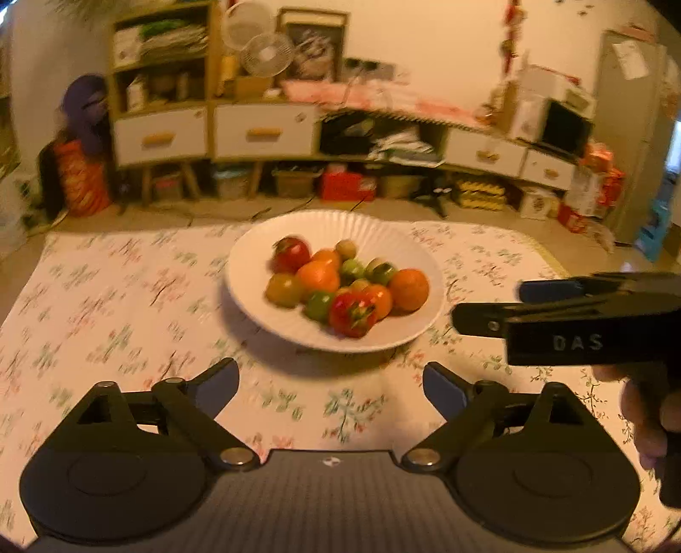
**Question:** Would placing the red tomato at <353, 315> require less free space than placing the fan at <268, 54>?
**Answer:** yes

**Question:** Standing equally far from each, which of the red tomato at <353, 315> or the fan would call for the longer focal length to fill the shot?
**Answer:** the red tomato

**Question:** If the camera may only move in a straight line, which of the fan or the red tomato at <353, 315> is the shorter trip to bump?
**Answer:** the red tomato

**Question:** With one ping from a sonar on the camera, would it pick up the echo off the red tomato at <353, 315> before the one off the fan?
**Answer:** yes

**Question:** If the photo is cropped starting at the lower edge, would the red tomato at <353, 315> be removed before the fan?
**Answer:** yes

